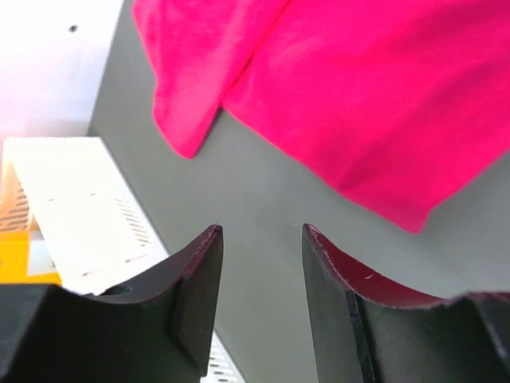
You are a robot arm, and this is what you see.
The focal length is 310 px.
> How far forward of the tool tip is the red cloth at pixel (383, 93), along the tool axis (mm)?
46 millimetres
> gripper has to go right for the red cloth?
yep
